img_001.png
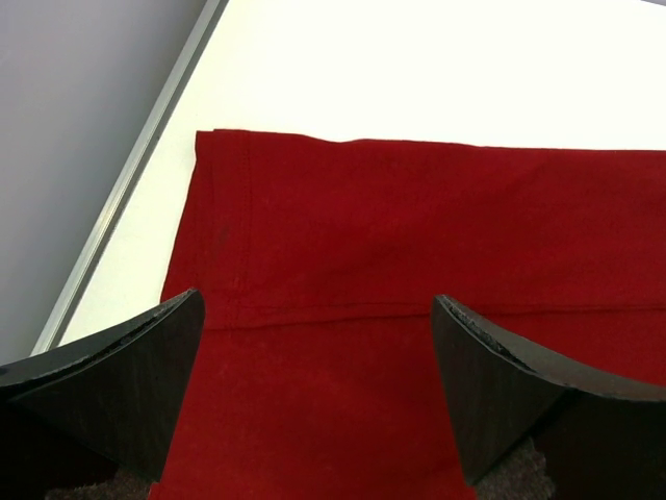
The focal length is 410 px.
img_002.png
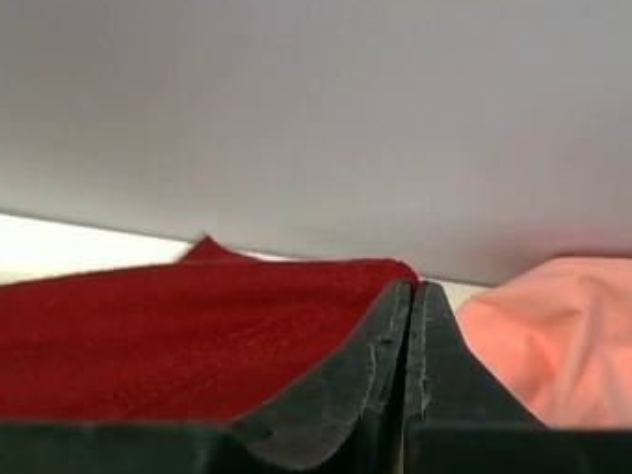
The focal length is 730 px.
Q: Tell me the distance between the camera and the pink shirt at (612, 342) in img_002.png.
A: 34.0 cm
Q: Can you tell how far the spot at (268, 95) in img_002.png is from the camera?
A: 26.1 cm
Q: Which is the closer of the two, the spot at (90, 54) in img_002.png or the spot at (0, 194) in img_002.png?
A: the spot at (90, 54) in img_002.png
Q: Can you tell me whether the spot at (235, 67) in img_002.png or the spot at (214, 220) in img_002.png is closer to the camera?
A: the spot at (235, 67) in img_002.png
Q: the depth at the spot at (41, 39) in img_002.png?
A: 25.3 cm
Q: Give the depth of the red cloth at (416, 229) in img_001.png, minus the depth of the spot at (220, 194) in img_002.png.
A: -9.6 cm
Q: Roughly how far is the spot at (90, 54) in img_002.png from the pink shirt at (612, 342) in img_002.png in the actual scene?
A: 25.9 cm
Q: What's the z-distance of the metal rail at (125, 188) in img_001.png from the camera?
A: 30.1 cm
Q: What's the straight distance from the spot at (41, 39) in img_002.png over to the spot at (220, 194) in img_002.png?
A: 11.7 cm
